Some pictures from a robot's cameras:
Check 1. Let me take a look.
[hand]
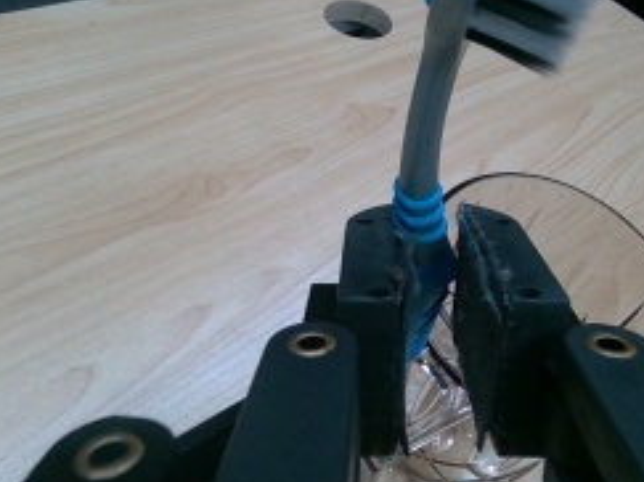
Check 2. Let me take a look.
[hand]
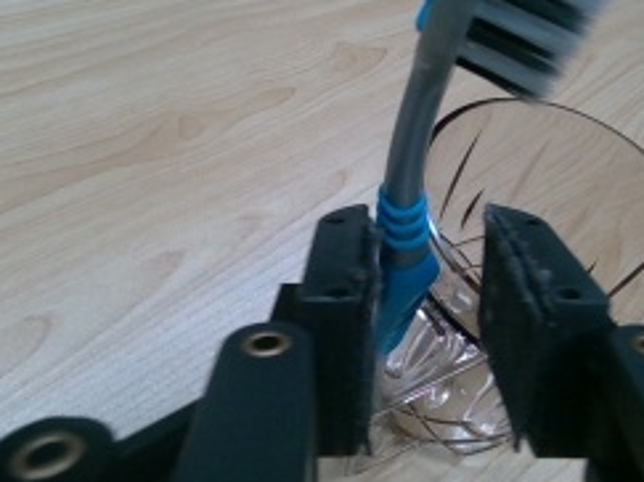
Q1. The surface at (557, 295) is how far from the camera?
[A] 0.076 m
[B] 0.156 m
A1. [A]

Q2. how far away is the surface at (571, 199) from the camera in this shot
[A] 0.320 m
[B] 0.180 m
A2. [B]

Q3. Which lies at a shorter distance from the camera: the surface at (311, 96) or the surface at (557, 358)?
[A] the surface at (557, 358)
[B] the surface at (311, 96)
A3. [A]

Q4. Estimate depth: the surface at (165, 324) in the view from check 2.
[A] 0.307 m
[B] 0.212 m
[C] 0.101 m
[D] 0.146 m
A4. [B]

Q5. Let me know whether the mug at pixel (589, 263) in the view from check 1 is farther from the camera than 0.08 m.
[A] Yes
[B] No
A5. [A]

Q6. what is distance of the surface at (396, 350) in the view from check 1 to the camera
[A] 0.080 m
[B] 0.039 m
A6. [A]

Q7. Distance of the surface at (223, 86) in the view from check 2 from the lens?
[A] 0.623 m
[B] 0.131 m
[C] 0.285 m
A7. [C]

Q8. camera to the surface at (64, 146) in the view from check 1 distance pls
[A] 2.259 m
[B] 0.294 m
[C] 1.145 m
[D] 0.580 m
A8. [B]

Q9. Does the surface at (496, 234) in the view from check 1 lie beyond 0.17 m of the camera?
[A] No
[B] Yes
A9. [A]

